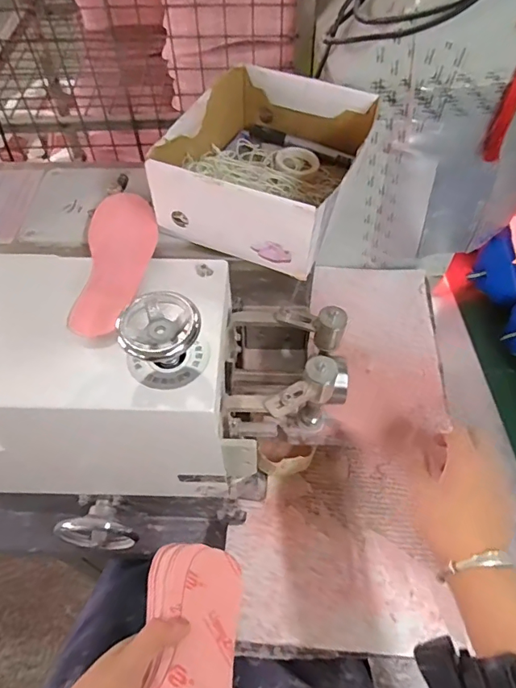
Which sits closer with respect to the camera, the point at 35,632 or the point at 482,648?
the point at 482,648

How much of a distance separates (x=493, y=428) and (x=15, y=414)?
0.631 m

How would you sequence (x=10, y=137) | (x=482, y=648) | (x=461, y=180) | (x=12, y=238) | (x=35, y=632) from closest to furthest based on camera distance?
(x=482, y=648) → (x=12, y=238) → (x=461, y=180) → (x=10, y=137) → (x=35, y=632)

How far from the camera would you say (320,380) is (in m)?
0.444

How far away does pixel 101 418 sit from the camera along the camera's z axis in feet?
2.089

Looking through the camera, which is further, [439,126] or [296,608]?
[439,126]

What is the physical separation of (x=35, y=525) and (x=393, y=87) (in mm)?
723

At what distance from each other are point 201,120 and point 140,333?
282 millimetres

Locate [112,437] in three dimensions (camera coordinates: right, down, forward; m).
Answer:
(-0.196, 0.125, 0.641)

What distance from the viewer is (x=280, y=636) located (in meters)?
0.521

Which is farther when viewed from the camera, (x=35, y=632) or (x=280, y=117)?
(x=35, y=632)

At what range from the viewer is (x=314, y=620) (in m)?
0.530

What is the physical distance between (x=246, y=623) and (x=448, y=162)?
644 mm

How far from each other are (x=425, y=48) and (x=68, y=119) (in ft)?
1.880

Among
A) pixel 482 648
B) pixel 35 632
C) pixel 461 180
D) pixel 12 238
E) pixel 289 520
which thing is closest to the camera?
pixel 482 648

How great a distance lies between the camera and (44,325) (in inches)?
16.96

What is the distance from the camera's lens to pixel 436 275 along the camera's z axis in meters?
0.861

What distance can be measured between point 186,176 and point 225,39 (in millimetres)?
387

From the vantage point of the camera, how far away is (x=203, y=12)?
672mm

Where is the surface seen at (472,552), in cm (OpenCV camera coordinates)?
(16.5, 16.0, 36.6)

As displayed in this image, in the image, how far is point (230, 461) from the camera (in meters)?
0.506

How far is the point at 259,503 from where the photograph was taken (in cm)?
60.7

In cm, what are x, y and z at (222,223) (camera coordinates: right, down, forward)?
(-3.6, -12.0, 47.4)
